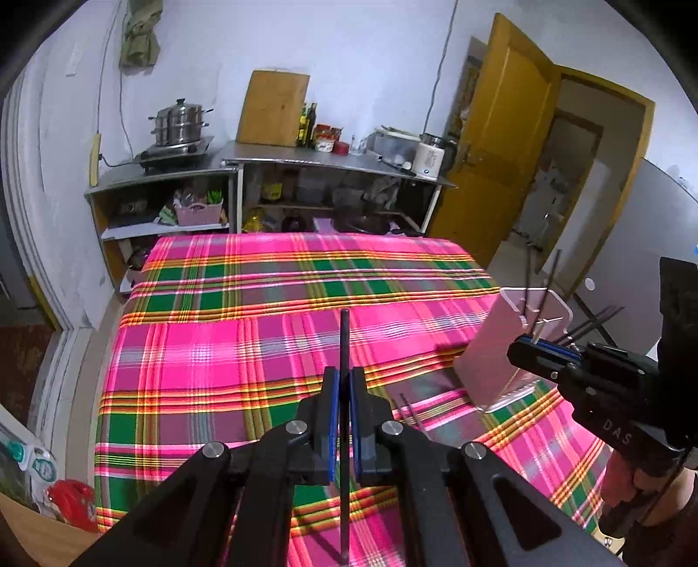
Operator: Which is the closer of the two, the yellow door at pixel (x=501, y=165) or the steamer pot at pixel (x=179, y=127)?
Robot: For the yellow door at pixel (x=501, y=165) versus the steamer pot at pixel (x=179, y=127), closer to the camera is the steamer pot.
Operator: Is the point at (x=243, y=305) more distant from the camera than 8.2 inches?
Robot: yep
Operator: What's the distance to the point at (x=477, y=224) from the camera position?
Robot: Measured from the camera, the point at (x=477, y=224) is 66.6 inches away.
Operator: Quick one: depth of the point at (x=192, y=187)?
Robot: Looking through the camera, the point at (x=192, y=187) is about 38.0 inches away.
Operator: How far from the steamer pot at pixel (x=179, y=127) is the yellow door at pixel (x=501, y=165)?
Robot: The direct distance between the yellow door at pixel (x=501, y=165) and the steamer pot at pixel (x=179, y=127) works out to 73.2 inches.
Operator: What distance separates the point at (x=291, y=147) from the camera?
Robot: Measured from the camera, the point at (x=291, y=147) is 48.9 inches away.
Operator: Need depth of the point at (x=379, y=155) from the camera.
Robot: Seen from the camera, the point at (x=379, y=155) lies at a depth of 54.3 inches.
